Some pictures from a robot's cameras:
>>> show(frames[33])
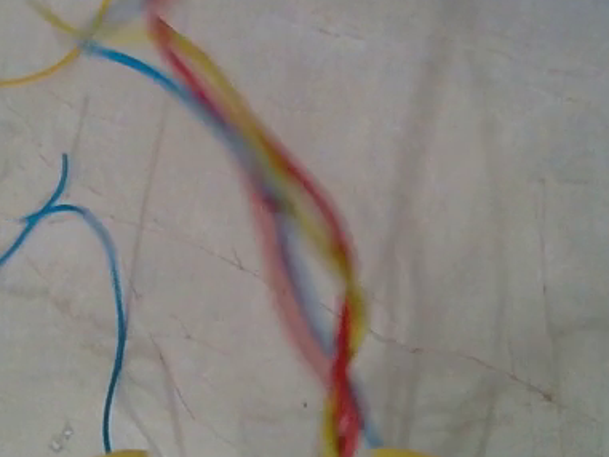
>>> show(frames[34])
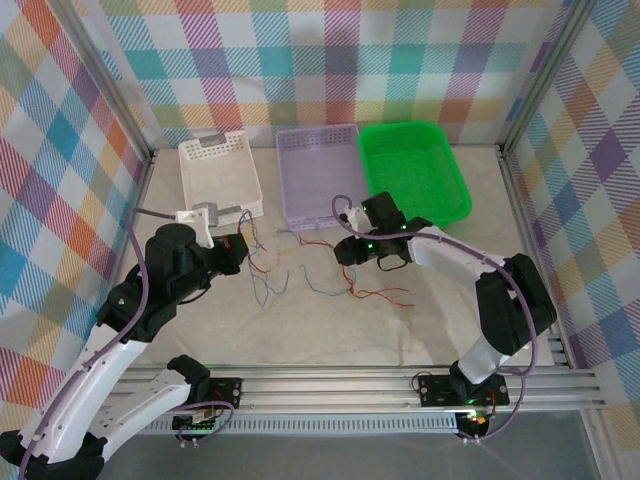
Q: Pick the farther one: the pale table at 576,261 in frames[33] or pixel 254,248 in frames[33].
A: Pixel 254,248 in frames[33]
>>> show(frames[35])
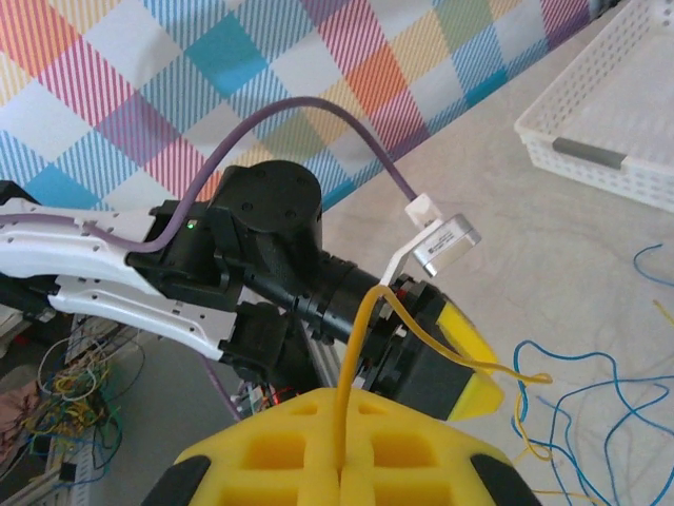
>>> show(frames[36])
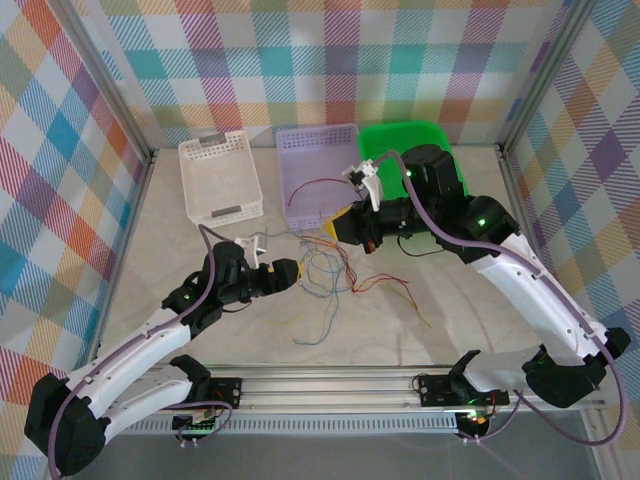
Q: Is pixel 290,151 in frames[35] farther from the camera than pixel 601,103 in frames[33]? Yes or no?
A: Yes
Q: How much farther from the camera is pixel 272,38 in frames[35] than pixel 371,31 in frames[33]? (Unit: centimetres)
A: 40.2 cm
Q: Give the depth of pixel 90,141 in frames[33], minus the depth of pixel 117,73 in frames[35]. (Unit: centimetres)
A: -34.0 cm
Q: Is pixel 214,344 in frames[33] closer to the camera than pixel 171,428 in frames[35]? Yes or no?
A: Yes
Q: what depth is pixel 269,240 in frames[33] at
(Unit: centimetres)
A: 20.0 cm
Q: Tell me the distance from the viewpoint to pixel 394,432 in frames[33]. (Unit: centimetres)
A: 17.9 cm
